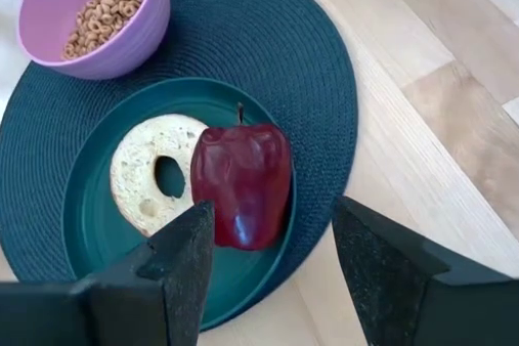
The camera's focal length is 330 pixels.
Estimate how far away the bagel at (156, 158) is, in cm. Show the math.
True span ~ 10.1 cm
Edges: (142, 234), (165, 115)
Apparent span = sqrt((165 - 142)**2 + (234 - 115)**2) = 121 px
Distance from the camera = focal length * true span / apparent span = 330 * 10.1 / 121 = 27.5 cm
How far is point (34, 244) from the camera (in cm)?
32.0
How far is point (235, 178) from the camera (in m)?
0.201
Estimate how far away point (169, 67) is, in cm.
33.6
